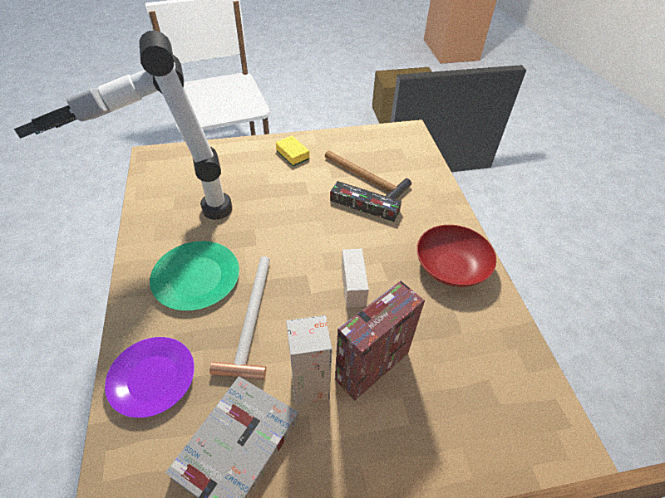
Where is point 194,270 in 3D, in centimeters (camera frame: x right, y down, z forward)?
(-33.6, 5.3, 109.3)

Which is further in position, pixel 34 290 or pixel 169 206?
pixel 34 290

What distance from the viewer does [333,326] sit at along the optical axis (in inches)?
39.55

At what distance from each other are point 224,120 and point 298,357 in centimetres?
162.3

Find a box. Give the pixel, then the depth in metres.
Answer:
(365, 201), 1.217 metres

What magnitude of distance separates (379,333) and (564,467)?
432 millimetres

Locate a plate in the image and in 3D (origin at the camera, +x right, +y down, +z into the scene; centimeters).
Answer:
(194,275), at (-33.3, 6.5, 108.3)

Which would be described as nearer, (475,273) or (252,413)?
(252,413)

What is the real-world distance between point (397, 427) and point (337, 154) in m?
0.816

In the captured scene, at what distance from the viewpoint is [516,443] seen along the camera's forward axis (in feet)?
2.782

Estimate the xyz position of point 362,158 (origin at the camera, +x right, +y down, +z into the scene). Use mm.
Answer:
(92, -283, 1399)

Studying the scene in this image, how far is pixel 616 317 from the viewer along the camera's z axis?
1.979 metres

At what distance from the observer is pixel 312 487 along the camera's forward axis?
2.596 ft

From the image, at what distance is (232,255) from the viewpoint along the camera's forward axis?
3.653ft

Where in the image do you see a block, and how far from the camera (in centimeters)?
(354, 278), 100.8 centimeters

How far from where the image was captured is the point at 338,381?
2.978ft

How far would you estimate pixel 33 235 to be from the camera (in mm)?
2218

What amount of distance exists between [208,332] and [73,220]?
1.701 meters

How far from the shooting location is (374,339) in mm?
756

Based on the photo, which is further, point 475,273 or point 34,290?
point 34,290
